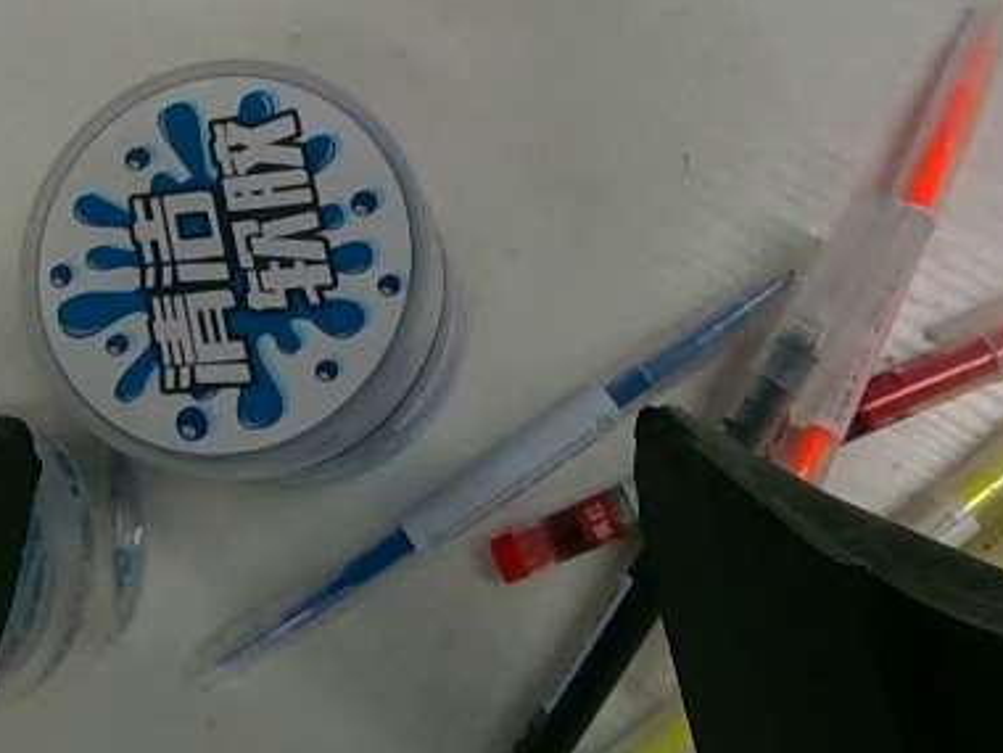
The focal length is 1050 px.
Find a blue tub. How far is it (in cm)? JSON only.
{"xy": [233, 270], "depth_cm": 15.5}
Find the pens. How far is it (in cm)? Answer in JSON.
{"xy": [840, 371], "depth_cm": 19.0}
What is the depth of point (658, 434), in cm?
13.8
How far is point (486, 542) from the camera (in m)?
0.208
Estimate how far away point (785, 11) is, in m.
0.221
